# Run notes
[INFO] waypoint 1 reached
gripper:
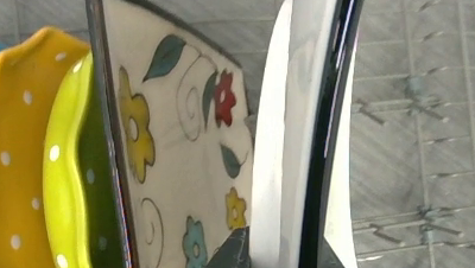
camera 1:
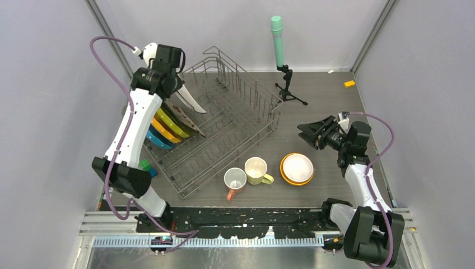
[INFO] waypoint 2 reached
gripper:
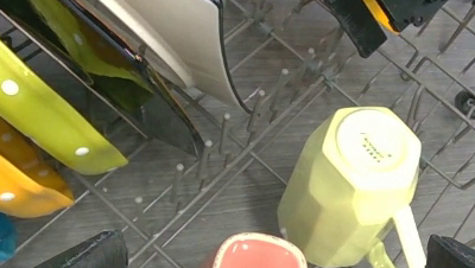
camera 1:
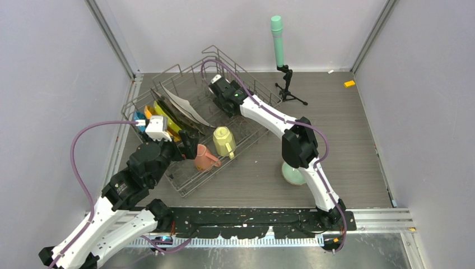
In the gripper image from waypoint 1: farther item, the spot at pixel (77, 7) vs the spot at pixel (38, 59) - The spot at pixel (77, 7)
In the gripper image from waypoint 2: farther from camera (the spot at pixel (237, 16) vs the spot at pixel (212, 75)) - The spot at pixel (237, 16)
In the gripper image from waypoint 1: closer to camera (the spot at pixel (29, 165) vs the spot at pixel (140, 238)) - The spot at pixel (140, 238)
